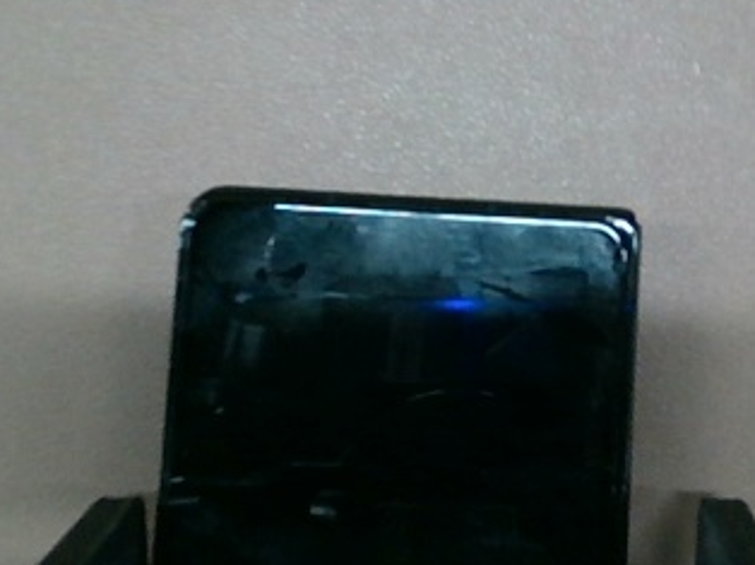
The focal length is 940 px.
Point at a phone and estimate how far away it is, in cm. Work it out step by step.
Position in the image: (390, 537)
Edge pixels: (164, 459), (627, 486)
Size in pixels = sqrt((627 - 164)^2 + (486 - 459)^2) = 464 px
True size: about 6.7 cm
Distance = focal length * true size / size in pixels = 940 * 6.7 / 464 = 13.6 cm
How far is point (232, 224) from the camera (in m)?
0.14
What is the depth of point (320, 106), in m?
0.15
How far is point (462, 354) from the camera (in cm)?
13.4
